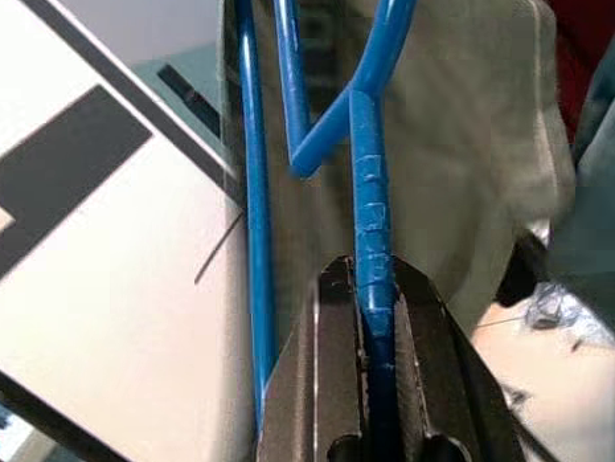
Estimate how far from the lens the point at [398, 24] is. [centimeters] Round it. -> Maybe 11 centimeters.
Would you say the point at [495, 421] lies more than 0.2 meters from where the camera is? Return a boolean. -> false
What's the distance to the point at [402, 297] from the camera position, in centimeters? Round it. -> The camera is 8 centimeters from the point at [402, 297].
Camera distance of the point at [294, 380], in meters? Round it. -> 0.07 meters or so.
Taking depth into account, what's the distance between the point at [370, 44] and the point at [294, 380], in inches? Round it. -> Approximately 3 inches.
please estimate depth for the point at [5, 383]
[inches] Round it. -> It's 46 inches away.
